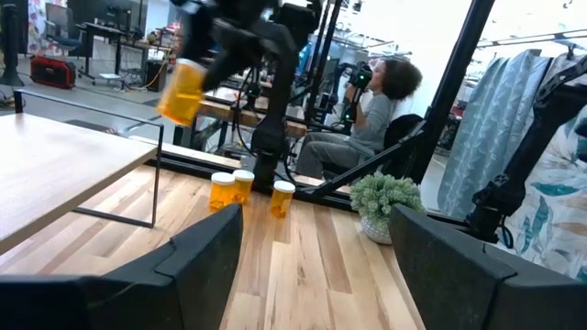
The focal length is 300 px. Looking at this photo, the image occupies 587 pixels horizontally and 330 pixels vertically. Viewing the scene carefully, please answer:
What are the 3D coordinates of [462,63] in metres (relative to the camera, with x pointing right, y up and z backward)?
(0.353, 0.219, -0.622)

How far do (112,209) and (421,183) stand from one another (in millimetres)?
658

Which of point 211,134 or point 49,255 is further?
point 211,134

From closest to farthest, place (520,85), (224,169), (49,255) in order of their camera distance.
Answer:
(49,255) → (224,169) → (520,85)

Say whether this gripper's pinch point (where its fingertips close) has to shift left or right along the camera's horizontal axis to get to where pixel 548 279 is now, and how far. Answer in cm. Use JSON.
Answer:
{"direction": "right", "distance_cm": 4.0}

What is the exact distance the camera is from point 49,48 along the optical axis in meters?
3.961

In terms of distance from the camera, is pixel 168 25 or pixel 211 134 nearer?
pixel 211 134

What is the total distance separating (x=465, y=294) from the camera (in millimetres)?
68

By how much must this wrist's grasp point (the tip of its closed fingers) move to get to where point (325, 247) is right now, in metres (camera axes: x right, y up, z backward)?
(0.045, -0.130, -0.445)

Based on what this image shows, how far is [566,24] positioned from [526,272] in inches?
159.91

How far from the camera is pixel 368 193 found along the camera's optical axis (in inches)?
23.25

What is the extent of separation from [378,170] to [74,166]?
594 millimetres

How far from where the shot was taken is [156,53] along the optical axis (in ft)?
14.271

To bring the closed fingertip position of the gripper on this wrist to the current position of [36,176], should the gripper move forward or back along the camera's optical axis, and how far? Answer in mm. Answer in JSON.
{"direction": "forward", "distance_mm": 169}

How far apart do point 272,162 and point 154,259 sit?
632 millimetres

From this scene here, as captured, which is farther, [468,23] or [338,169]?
[338,169]

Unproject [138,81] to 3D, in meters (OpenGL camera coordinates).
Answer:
(-2.373, 1.308, -4.469)

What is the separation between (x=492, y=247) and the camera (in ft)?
0.237

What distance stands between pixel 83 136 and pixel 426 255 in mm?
450

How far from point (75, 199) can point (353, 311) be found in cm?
36.3

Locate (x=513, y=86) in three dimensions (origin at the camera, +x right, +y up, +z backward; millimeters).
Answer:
(1689, 627, -2279)

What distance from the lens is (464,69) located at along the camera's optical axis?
626 mm

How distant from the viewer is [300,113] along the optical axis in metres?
1.749

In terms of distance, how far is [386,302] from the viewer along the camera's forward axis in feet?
1.478

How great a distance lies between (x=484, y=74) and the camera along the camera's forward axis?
2.646 m

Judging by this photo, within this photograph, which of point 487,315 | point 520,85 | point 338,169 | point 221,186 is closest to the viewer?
point 487,315

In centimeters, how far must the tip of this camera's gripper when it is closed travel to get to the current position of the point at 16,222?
23.9
